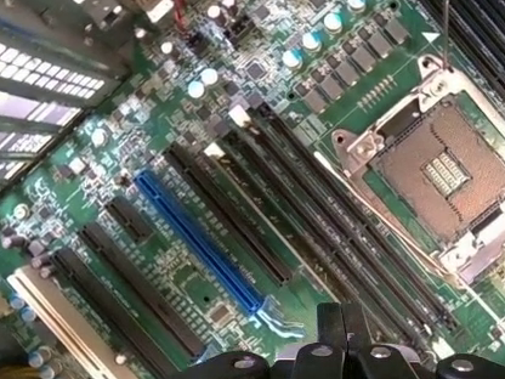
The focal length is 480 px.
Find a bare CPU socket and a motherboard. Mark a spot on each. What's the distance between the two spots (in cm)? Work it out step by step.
Bare CPU socket: at (446, 169), depth ≈ 23.7 cm
Motherboard: at (316, 62), depth ≈ 23.7 cm
Difference across the image ≈ 8.3 cm
Depth difference = 23.7 - 23.7 = 0.0 cm
Straight-line distance = √(difference across the image² + depth difference²) = √(8.3² + 0.0²) = 8.3 cm
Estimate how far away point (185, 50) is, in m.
0.241
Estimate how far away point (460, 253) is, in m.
0.237
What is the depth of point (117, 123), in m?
0.247
